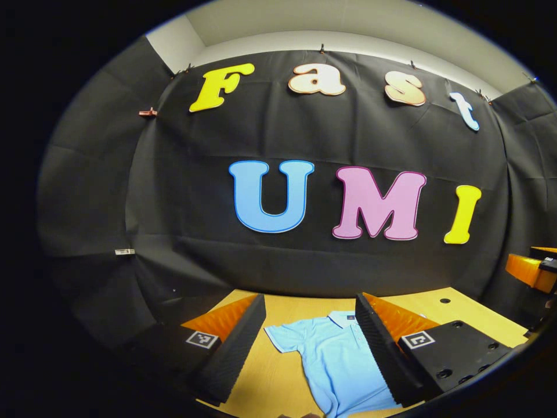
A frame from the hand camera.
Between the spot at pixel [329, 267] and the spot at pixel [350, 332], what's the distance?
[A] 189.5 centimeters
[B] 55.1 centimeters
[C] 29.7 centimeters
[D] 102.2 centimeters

C

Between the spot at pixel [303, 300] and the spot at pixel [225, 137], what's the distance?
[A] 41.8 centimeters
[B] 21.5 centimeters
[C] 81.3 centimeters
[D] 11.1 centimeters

C

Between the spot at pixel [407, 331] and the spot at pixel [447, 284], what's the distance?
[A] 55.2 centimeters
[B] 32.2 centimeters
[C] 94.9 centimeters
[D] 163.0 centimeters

C

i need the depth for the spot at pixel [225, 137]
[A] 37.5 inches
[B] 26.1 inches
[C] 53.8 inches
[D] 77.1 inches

B

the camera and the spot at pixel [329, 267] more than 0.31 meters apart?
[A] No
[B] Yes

B

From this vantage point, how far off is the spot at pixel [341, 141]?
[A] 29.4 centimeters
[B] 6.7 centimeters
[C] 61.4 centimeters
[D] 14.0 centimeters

C

